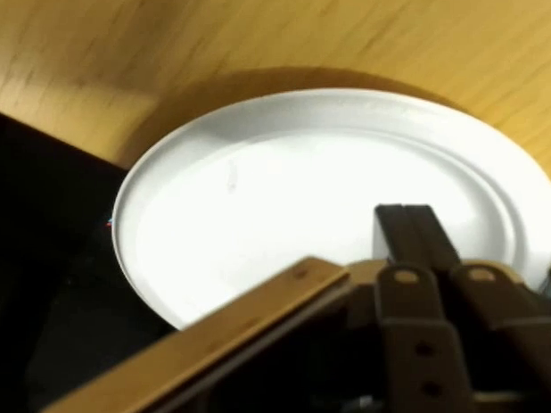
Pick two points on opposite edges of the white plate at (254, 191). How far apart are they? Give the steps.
Physical size ≈ 15.2 cm
Edges: (113, 224), (544, 174)
Size in the image = √((544 − 113)² + (224 − 174)²) = 434 px
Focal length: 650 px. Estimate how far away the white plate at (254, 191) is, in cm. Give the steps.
Depth = focal length × physical size ÷ size in the image = 650 × 15.2 ÷ 434 = 22.8 cm
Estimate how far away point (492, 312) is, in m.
0.112
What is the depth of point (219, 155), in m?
0.223
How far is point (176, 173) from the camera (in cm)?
22.5
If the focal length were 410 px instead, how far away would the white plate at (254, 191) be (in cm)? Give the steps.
Depth = focal length × physical size ÷ size in the image = 410 × 15.2 ÷ 434 = 14.4 cm
